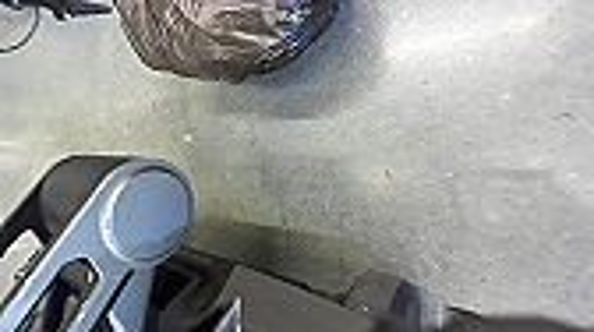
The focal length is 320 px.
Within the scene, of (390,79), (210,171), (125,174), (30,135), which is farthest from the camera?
(30,135)

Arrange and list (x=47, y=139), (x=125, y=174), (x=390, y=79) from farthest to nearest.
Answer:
(x=47, y=139)
(x=390, y=79)
(x=125, y=174)

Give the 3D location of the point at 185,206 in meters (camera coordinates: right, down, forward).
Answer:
(-0.129, 0.047, 0.372)

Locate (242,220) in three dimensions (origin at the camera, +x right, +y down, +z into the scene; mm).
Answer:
(-110, 112, 651)

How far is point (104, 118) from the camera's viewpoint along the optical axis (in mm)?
994

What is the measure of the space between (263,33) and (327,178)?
0.249m

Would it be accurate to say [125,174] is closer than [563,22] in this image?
Yes

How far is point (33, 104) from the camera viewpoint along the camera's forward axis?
1.351 metres

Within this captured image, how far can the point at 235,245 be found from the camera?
661 mm

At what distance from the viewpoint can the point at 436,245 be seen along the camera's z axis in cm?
44.4

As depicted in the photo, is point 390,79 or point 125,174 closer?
point 125,174

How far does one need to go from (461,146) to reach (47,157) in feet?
4.763

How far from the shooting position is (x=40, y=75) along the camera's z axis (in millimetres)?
1306

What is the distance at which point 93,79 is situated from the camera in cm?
103.7

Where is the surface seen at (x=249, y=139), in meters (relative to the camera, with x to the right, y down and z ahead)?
(-0.095, -0.054, 0.644)

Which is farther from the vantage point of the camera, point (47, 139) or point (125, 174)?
point (47, 139)

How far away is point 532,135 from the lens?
0.384 metres

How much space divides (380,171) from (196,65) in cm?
32.4

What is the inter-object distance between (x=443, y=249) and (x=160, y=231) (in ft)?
1.194

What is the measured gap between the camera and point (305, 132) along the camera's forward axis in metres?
0.567

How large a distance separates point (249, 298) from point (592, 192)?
0.400 m

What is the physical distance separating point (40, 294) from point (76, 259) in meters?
0.043

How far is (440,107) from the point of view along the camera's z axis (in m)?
0.444
